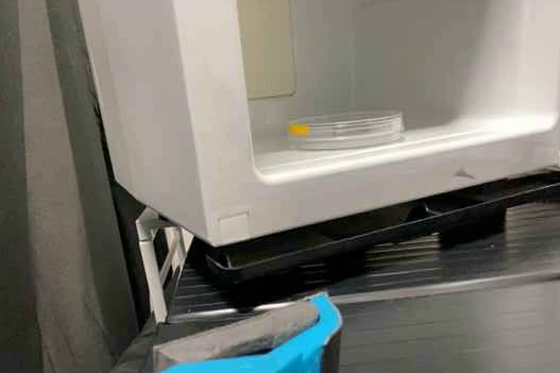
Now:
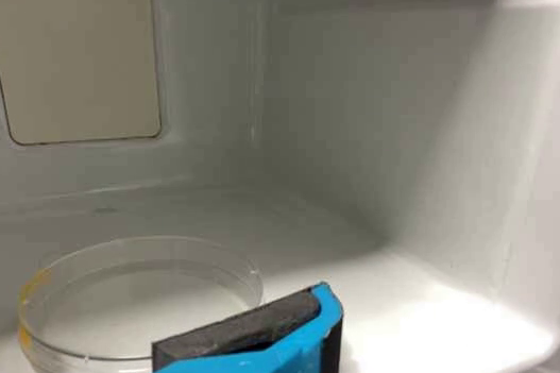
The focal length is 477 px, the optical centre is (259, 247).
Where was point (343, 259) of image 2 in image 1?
[429, 125]
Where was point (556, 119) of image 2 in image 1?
[530, 9]
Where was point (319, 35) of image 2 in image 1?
[396, 13]
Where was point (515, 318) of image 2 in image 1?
[530, 117]
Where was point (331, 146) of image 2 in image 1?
[409, 75]
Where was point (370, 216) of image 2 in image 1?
[440, 105]
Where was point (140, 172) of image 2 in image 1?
[285, 118]
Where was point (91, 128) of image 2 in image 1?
[259, 89]
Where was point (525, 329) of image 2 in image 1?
[536, 120]
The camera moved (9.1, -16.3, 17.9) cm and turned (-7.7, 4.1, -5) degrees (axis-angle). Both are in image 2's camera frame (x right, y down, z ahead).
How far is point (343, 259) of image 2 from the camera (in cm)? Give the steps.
Same point in image 1: (429, 125)
Lens distortion: small
With the camera's turn undone = (429, 125) rotated by (7.7, -4.1, 5) degrees = (411, 72)
Disparity in y = 72 − 259 = -187 px
Pixels from centre = 72 − 247 = -175 px
Depth = (focal length × move down − pixels from centre × move ahead) / disparity = (477 × (-16.3) − (-175) × 17.9) / (-187) = (-7775.1 − (-3132.5)) / (-187) = -4642.6 / (-187) = 24.8 cm
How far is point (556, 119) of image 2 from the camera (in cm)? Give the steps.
Same point in image 1: (530, 9)
Lens distortion: small
With the camera's turn undone = (530, 9) rotated by (7.7, -4.1, 5) degrees = (528, -40)
Disparity in y = -40 − 119 = -159 px
Pixels from centre = -40 − 247 = -287 px
Depth = (focal length × move down − pixels from centre × move ahead) / disparity = (477 × (-16.3) − (-287) × 17.9) / (-159) = (-7775.1 − (-5137.3)) / (-159) = -2637.8 / (-159) = 16.6 cm
